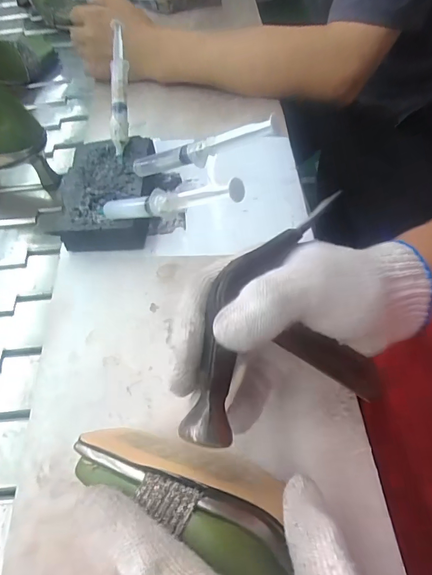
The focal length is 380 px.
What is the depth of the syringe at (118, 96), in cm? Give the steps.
Opposite edges: (119, 23), (119, 156)
True size ≈ 13.7 cm
Size in the image = 156 − 23 = 133 px
Depth = focal length × true size / size in the image = 380 × 13.7 / 133 = 39.1 cm
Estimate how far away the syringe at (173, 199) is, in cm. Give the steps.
Opposite edges: (102, 211), (245, 191)
True size ≈ 11.5 cm
Size in the image = √((245 − 102)² + (211 − 191)²) = 144 px
Depth = focal length × true size / size in the image = 380 × 11.5 / 144 = 30.3 cm
